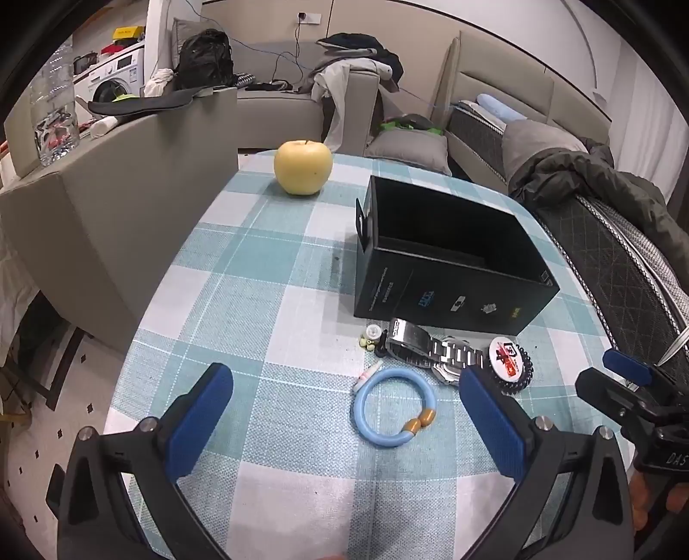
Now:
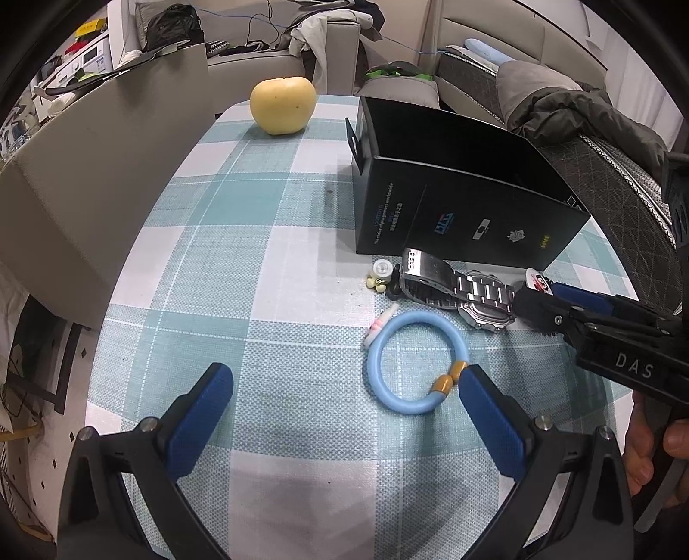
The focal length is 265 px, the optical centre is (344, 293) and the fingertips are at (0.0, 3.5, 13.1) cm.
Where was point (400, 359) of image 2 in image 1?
[380, 403]
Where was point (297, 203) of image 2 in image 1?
[309, 266]
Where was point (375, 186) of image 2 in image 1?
[373, 268]
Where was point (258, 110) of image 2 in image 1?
[280, 172]
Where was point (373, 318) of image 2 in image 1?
[362, 370]
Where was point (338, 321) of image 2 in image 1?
[334, 370]
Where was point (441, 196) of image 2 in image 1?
[425, 279]
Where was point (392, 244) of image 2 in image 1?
[383, 312]
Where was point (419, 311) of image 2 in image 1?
[400, 368]
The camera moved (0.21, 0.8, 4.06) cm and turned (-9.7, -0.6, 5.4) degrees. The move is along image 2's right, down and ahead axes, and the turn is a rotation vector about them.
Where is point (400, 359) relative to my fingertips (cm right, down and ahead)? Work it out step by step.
Same point in image 1: (380, 403)
Lens distortion: too large to triangulate
Estimated depth ≈ 13.7 cm
Right of the camera = (x - centre x) · depth / focal length = (400 - 344) · 13.7 / 265 = 2.9 cm
Down from the camera = (y - centre y) · depth / focal length = (359 - 293) · 13.7 / 265 = 3.4 cm
From the fingertips = (right, down, depth) - fingertips = (2.9, 3.4, 13.7) - (0.0, 3.5, 13.1) = (2.9, -0.1, 0.6) cm
Would the fingertips close on that exact spot? maybe
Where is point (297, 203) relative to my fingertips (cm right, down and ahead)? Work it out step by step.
Same point in image 1: (309, 266)
Lens distortion: too large to triangulate
Estimated depth ≈ 19.5 cm
Right of the camera ≈ -3.6 cm
Down from the camera ≈ -7.0 cm
From the fingertips = (right, down, depth) - fingertips = (-3.6, -7.0, 19.5) - (0.0, 3.5, 13.1) = (-3.6, -10.5, 6.4) cm
Would the fingertips close on that exact spot? no
